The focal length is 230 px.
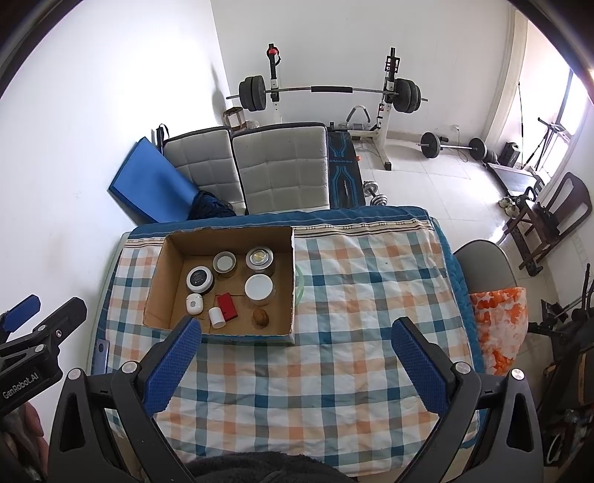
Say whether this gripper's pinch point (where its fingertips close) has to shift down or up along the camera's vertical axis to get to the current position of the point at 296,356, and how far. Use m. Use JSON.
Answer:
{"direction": "down", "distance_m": 0.183}

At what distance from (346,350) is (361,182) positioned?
4.466ft

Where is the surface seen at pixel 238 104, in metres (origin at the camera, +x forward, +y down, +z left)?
(1.834, -1.437, 0.541)

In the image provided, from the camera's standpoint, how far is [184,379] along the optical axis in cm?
42.7

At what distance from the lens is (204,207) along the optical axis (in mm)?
1017

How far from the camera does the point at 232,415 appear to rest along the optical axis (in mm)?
382

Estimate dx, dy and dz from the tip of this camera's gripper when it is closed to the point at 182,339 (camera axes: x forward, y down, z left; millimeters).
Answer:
(-37, 4, 53)

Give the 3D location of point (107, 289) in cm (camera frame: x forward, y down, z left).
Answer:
(55.9, 12.3, 61.4)

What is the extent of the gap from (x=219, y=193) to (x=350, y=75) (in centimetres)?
161.5

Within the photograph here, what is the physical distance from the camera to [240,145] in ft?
2.637

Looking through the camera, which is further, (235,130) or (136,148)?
(235,130)

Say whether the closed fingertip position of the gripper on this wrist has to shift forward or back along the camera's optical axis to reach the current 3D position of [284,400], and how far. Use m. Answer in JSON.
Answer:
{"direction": "forward", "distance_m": 0.269}

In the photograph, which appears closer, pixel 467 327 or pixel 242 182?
pixel 467 327

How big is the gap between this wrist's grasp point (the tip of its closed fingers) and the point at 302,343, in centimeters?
37.2

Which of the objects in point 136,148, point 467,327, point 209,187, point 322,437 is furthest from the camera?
point 209,187

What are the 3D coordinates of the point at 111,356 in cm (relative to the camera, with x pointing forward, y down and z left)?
(44.2, 29.5, 52.0)

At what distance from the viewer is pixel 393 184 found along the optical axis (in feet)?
5.625

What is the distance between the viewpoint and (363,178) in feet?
5.785

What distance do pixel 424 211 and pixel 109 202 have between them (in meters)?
1.077

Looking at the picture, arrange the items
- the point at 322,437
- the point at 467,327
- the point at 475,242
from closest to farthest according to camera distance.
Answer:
the point at 322,437 → the point at 467,327 → the point at 475,242

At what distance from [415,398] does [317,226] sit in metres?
0.501

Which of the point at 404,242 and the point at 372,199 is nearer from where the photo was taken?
the point at 404,242

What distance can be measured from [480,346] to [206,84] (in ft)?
6.864

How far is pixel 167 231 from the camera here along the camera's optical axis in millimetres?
659

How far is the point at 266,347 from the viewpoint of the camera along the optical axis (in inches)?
18.22

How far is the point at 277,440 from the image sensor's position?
344mm

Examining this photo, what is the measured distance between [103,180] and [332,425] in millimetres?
1008
